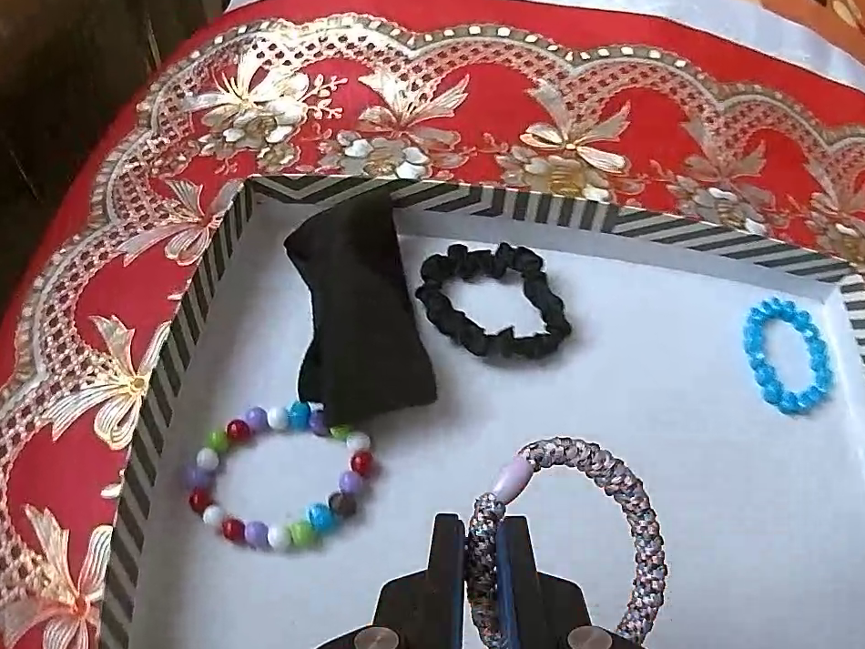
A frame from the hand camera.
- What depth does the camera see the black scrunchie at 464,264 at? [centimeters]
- 25.8cm from the camera.
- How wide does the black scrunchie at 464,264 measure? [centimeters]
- 6.5cm, roughly.
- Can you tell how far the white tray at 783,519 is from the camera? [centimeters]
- I'd say 22.3cm.
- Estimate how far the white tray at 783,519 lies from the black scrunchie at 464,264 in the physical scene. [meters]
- About 0.189m, straight-line.
